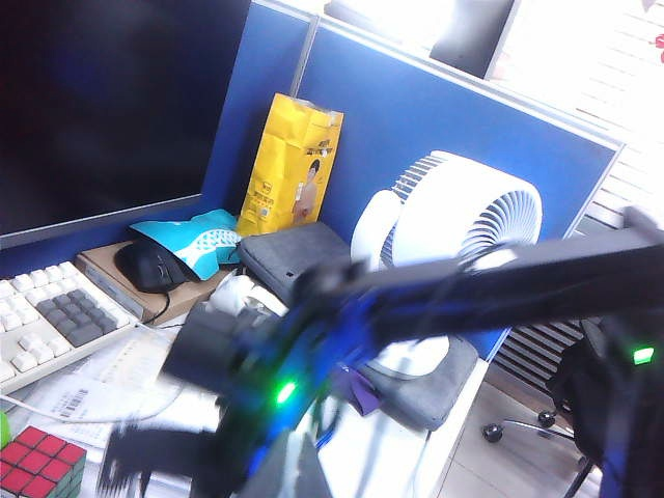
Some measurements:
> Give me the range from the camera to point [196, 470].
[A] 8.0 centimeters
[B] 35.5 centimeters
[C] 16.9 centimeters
[B]
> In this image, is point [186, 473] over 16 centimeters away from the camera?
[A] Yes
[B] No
[A]
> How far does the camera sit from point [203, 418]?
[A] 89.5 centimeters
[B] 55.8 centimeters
[B]
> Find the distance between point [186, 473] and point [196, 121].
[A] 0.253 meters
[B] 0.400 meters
[B]
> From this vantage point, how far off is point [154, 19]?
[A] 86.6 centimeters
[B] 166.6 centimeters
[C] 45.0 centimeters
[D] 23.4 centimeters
[C]
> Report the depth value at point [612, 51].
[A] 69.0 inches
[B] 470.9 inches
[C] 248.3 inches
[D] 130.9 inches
[A]
